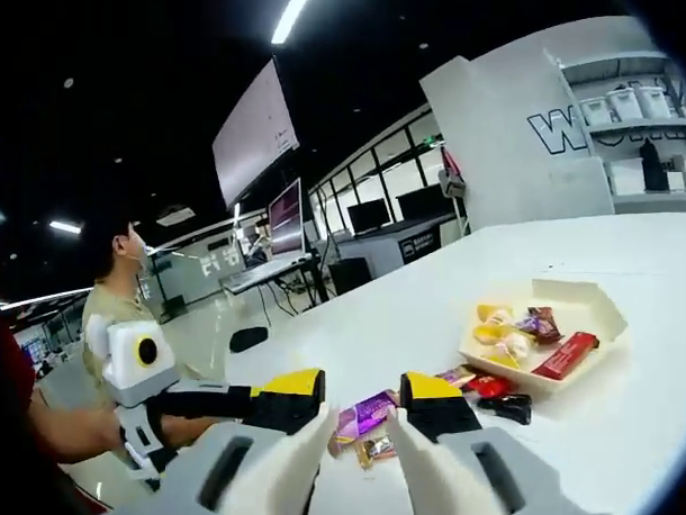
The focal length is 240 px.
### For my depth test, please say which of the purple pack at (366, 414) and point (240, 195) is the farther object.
I think point (240, 195).

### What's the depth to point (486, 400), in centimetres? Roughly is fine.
15 centimetres.

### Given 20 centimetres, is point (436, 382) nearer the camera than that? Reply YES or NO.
YES

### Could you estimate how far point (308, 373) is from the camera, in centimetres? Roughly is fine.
Roughly 10 centimetres from the viewpoint.

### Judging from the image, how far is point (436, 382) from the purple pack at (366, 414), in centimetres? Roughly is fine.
Looks like 14 centimetres.

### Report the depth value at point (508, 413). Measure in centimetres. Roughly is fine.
13 centimetres or so.

